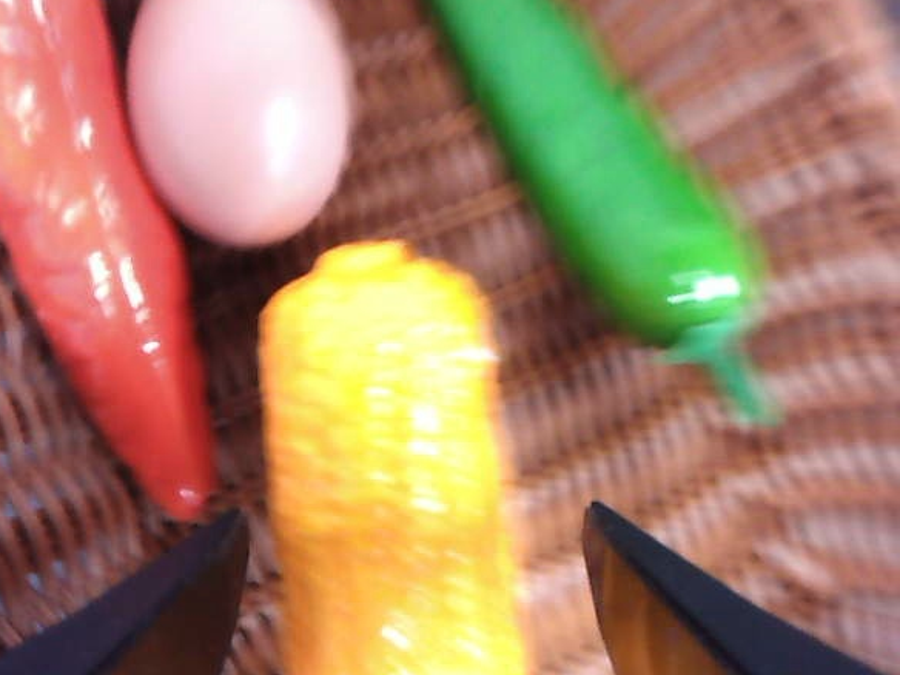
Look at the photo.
<question>Going by the picture, should the red-orange carrot be shifted left or right to make it less off-centre?</question>
<answer>right</answer>
<question>Would the test x > width / 2 evaluate to true for the red-orange carrot?</question>
<answer>no</answer>
<question>In a mirrored copy of this image, which would be further left, the green pod or the orange-yellow bumpy corn?</question>
<answer>the green pod</answer>
<question>Which side of the frame should the arm head for if it wants to touch the green pod: right or left?</question>
<answer>right</answer>
<question>If the items were listed from top to bottom as they appear in the image, would the orange-yellow bumpy corn come after the red-orange carrot?</question>
<answer>yes</answer>
